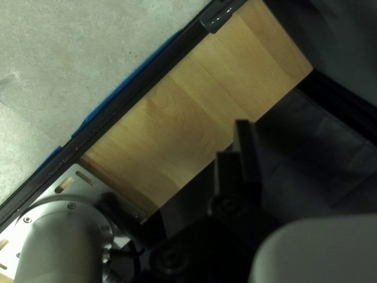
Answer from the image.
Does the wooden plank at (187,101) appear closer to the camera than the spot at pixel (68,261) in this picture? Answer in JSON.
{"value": false}
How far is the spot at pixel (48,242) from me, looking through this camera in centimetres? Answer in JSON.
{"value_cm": 44.7}
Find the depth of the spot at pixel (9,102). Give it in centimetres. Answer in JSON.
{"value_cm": 44.3}
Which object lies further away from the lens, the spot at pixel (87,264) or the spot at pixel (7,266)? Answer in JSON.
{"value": "spot at pixel (7,266)"}
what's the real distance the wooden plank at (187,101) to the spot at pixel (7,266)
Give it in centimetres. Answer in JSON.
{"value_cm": 32.2}
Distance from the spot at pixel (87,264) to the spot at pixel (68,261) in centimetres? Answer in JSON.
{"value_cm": 2.0}
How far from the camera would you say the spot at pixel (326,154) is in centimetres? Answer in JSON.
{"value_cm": 66.8}
